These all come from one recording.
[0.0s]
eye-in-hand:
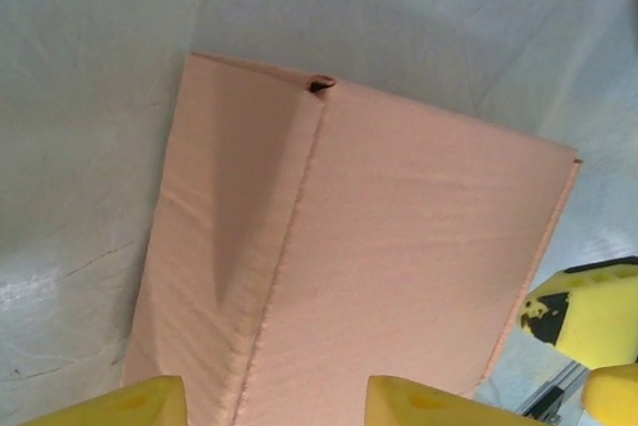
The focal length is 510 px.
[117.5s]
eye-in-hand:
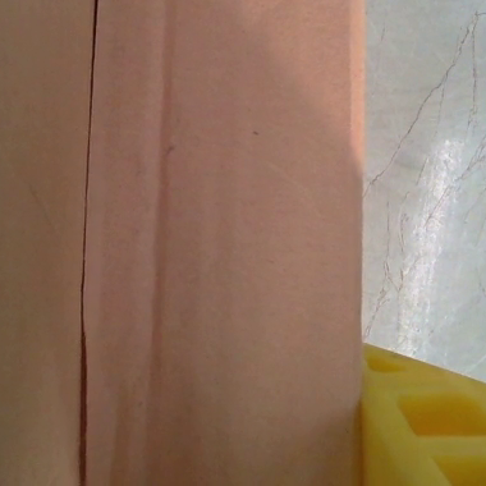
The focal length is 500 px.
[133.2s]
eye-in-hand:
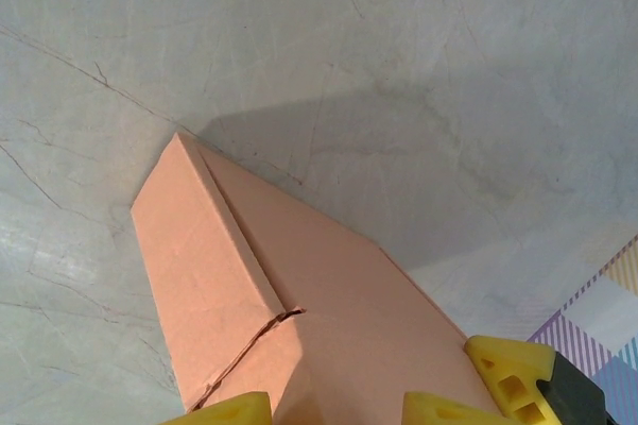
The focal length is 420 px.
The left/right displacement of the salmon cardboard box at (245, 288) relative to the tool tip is 25 mm to the left.
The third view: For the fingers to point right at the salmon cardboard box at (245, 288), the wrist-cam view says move up.
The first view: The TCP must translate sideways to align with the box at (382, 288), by 27 mm to the right.
